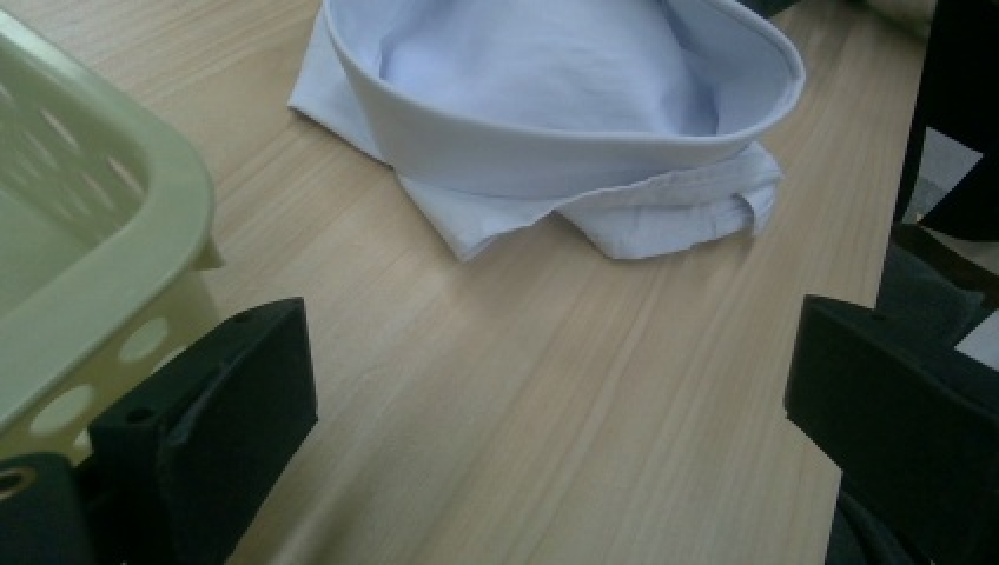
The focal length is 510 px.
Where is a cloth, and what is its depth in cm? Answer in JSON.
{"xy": [578, 109], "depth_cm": 17.6}
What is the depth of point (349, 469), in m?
0.136
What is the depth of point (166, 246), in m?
0.068
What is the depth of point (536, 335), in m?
0.169
